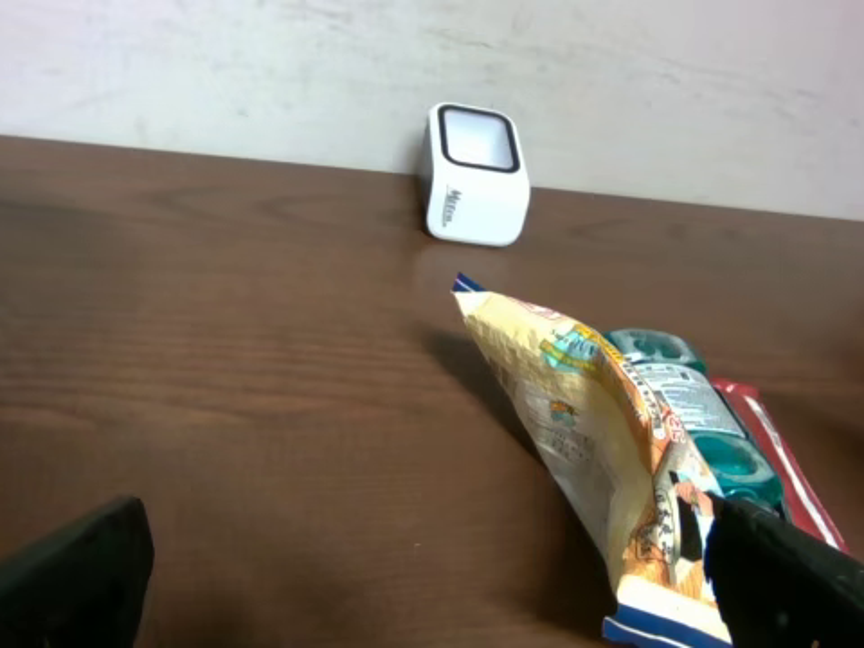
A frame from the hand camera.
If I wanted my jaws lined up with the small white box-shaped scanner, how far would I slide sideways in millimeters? right: 43
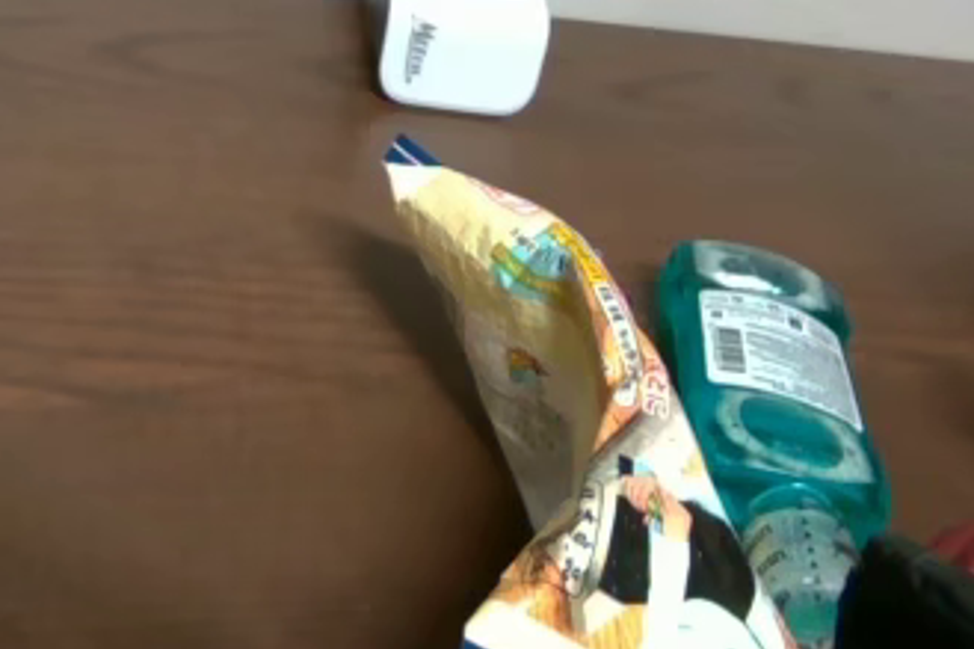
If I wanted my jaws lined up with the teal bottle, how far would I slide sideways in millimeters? right: 144
